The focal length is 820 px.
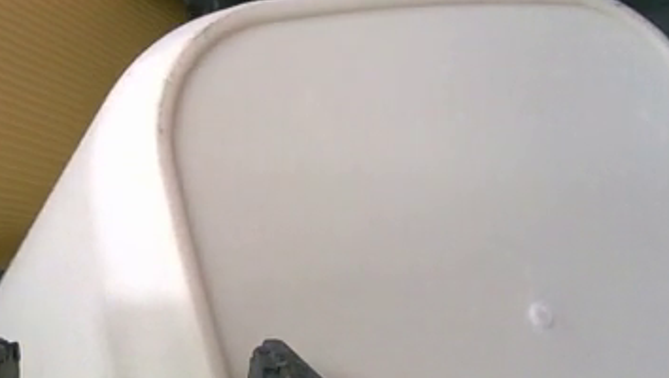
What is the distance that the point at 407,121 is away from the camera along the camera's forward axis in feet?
0.649

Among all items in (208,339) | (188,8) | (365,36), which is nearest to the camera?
(208,339)

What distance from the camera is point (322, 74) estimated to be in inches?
7.41

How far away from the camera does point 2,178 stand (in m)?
0.409

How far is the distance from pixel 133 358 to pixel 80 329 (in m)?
0.019

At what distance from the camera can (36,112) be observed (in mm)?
421

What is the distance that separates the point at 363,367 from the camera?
0.544 ft

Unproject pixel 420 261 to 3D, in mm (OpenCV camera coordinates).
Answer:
(18, 16, 184)

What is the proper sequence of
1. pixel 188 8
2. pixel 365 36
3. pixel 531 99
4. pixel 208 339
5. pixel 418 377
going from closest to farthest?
pixel 208 339 → pixel 418 377 → pixel 365 36 → pixel 531 99 → pixel 188 8

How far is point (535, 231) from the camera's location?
20.9 cm

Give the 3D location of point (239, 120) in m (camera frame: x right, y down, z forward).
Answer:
(-0.020, -0.014, 0.171)

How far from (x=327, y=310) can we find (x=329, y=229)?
0.70 inches

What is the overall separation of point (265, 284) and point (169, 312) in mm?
20

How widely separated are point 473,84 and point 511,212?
0.034m

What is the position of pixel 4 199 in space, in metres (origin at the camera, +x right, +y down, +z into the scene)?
(-0.176, 0.005, 0.416)

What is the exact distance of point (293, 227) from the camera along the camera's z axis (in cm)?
16.8

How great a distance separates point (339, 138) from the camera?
0.184m

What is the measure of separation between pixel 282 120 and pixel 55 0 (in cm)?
30.8

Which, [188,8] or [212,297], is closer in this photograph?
[212,297]

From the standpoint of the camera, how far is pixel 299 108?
7.12 inches

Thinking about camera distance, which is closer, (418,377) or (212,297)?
(212,297)

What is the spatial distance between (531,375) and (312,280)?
5.6cm
